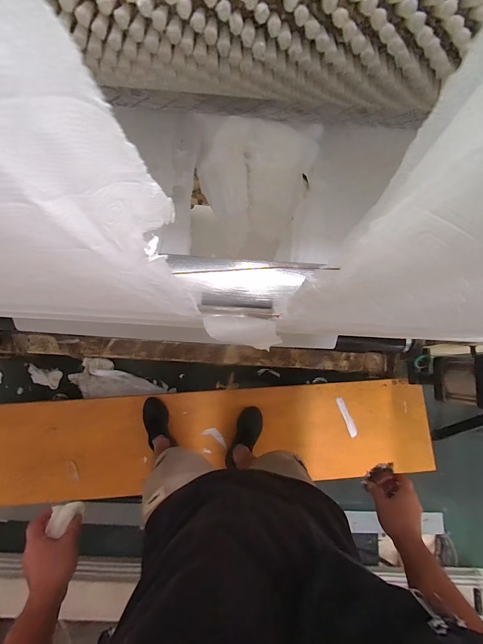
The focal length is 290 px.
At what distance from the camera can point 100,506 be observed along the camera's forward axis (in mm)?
1317

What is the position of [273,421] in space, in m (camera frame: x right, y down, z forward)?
(0.151, 0.469, 1.376)

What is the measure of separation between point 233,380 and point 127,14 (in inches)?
57.81

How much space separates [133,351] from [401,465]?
1399 mm

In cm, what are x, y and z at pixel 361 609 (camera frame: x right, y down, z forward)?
(10.8, 25.9, 26.4)

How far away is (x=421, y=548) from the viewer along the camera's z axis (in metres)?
0.51

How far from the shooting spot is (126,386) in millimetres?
1627

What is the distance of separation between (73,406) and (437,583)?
143.8 centimetres

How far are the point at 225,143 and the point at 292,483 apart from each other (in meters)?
0.62

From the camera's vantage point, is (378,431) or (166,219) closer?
(166,219)

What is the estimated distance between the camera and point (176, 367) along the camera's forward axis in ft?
5.33

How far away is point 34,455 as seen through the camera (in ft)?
4.25

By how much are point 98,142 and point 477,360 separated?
3.867 ft

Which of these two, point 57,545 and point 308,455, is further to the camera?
point 308,455

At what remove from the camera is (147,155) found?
16.80 inches

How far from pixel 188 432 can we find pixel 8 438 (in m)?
0.79

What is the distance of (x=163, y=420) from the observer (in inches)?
52.76

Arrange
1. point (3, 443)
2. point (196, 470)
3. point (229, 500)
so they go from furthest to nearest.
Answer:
point (3, 443) → point (196, 470) → point (229, 500)

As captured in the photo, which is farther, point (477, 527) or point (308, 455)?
point (477, 527)

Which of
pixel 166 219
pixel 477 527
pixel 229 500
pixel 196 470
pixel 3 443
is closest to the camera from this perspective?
pixel 166 219

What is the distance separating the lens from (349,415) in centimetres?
138.5

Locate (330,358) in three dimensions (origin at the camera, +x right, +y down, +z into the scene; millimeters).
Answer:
(463, 191, 1515)

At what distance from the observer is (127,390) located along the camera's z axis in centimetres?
163.1
